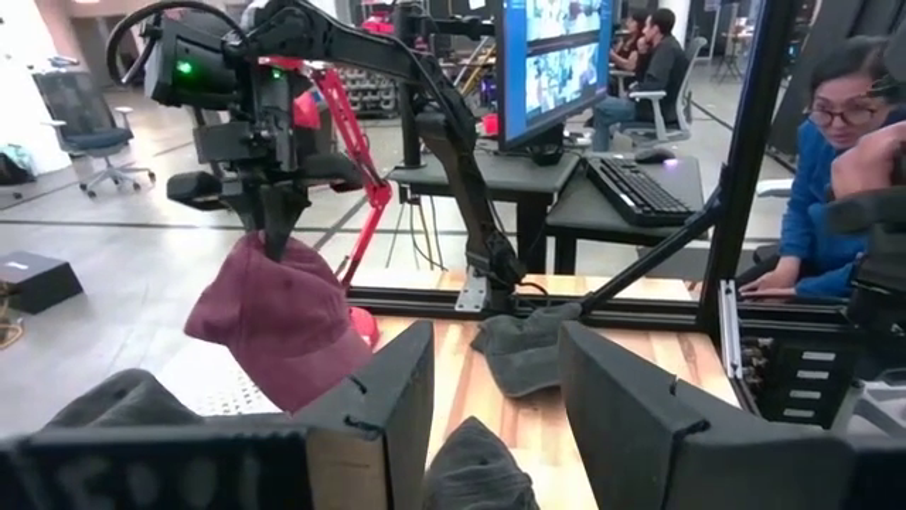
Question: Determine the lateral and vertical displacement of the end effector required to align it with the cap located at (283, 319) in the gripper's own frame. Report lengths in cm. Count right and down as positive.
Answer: -17.9, 15.0

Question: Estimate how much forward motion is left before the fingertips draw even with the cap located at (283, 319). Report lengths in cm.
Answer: 29.9

